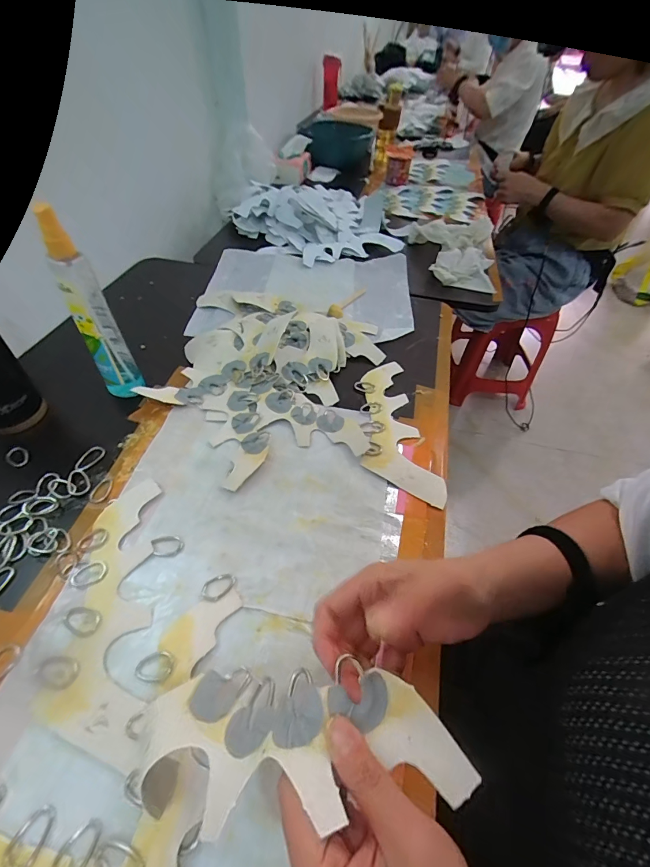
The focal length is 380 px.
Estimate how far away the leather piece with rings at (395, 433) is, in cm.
46.4
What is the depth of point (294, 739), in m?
0.189
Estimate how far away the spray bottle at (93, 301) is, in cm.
41.7
